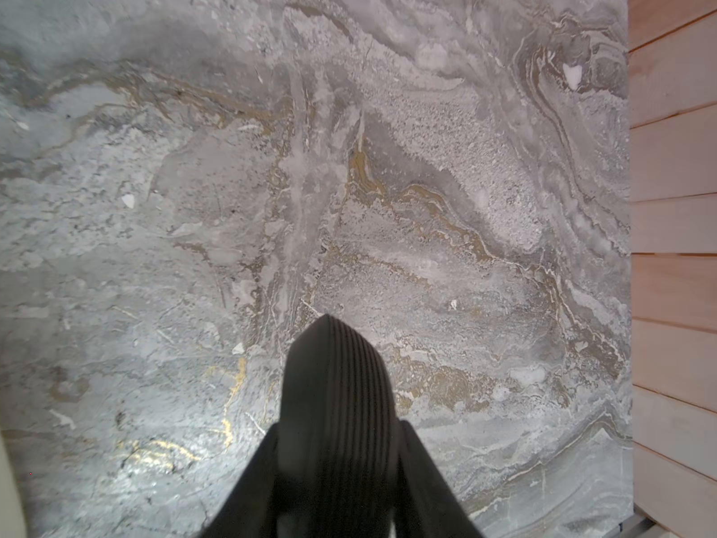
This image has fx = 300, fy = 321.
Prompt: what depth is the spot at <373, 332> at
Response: In this image, the depth of the spot at <373, 332> is roughly 19.3cm.

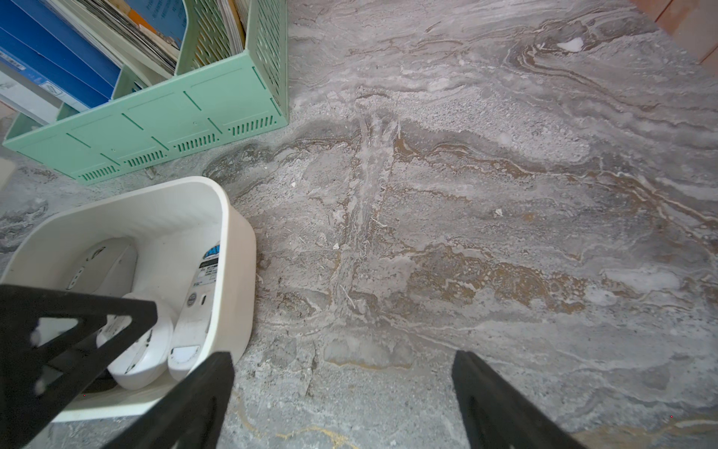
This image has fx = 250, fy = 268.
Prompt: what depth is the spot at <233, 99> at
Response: In this image, the depth of the spot at <233, 99> is roughly 27.4cm.

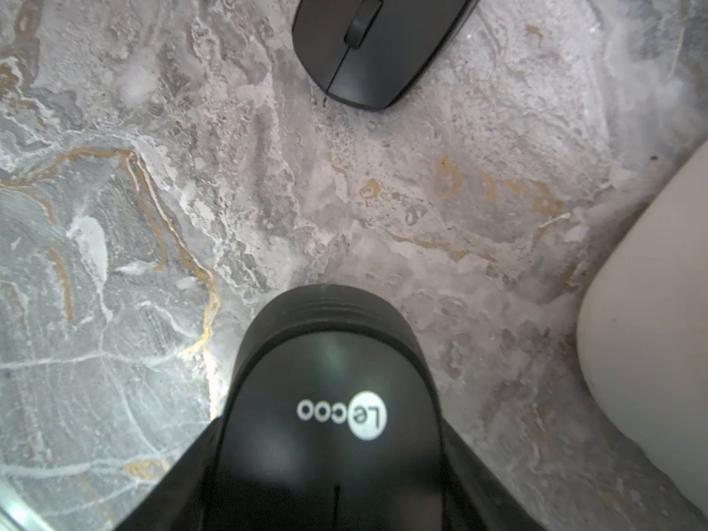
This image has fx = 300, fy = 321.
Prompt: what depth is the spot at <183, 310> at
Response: In this image, the depth of the spot at <183, 310> is roughly 11.9cm.

